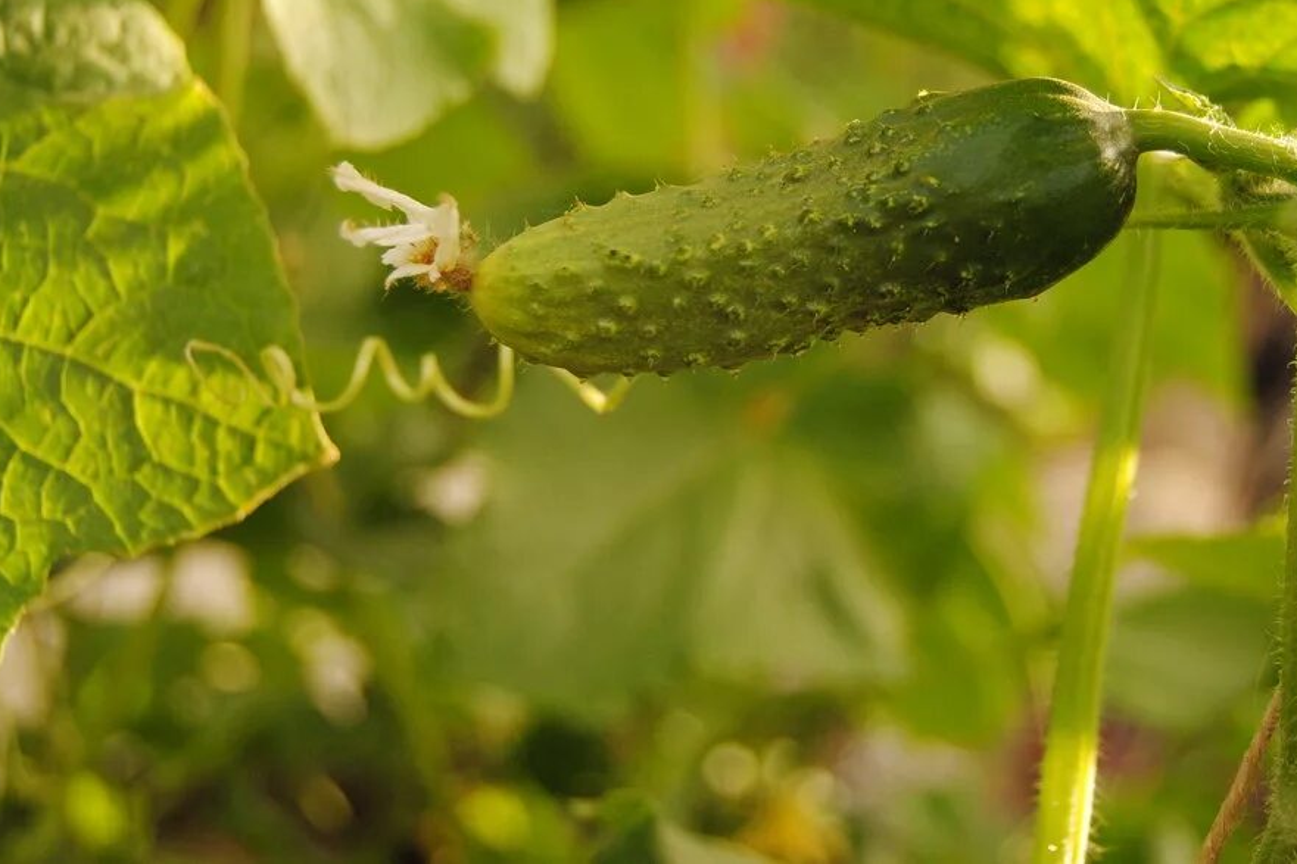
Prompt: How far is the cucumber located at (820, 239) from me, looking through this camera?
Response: 11.8 inches

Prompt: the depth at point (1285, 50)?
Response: 14.2 inches

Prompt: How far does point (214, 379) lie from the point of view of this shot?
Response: 13.4 inches

